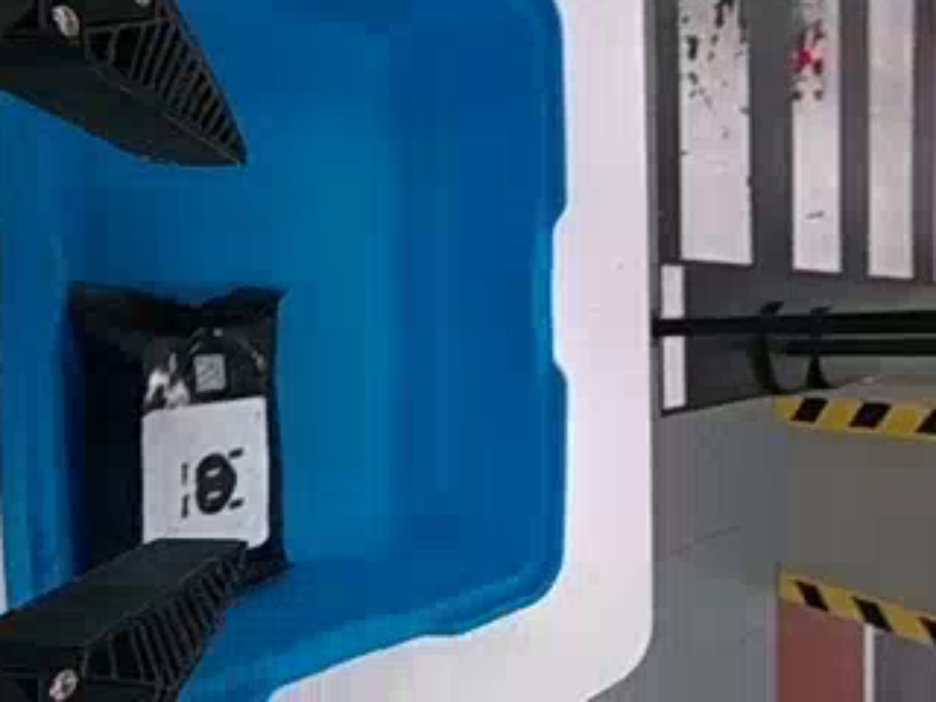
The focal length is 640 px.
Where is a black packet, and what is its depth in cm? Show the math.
Pixel: (176, 358)
Opposite edges: (77, 434), (279, 434)
Size in the image = 279 - 77 = 202 px
Actual size ≈ 8.0 cm
Depth = focal length · actual size / size in the image = 640 · 8.0 / 202 = 25.3 cm
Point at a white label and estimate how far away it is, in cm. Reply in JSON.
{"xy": [206, 440], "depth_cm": 25.5}
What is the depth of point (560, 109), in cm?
33.0
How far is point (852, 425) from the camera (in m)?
2.02
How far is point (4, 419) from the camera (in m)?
0.19
